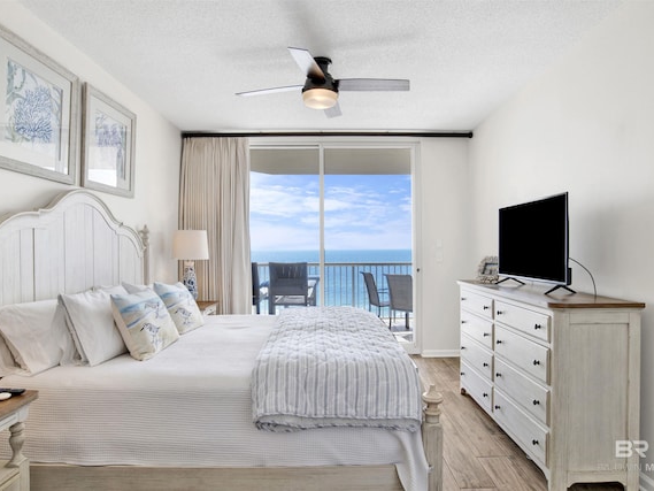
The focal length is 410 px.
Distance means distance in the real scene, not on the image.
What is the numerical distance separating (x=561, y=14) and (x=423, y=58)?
2.80 ft

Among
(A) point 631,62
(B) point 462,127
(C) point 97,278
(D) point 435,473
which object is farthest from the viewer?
(B) point 462,127

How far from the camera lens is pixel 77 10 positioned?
2334mm

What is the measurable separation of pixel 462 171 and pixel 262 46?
9.80 feet

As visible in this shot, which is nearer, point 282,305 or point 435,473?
point 435,473

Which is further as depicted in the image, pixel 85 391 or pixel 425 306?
pixel 425 306

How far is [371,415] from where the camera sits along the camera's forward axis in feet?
6.15

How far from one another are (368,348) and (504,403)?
123 cm

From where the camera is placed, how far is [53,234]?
246cm

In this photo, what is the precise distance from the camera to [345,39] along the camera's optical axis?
2659 mm

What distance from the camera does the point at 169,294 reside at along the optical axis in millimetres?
2980

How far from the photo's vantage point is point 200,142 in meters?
4.78

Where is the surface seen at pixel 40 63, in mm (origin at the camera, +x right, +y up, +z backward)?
(-1662, 1054, -2395)

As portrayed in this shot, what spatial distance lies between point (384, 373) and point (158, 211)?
309 centimetres

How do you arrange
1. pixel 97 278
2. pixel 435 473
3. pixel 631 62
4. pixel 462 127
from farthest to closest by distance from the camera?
pixel 462 127 → pixel 97 278 → pixel 631 62 → pixel 435 473

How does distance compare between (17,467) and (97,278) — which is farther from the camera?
(97,278)

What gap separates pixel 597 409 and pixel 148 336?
7.98ft

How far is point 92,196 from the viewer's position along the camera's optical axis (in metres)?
2.86

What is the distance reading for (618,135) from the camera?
7.85ft

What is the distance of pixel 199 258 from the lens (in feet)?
13.6

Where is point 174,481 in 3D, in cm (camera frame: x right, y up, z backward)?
(-70, -107, -188)

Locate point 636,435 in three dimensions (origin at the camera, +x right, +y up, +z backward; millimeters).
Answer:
(1575, -966, -2123)

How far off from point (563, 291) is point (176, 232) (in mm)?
3428
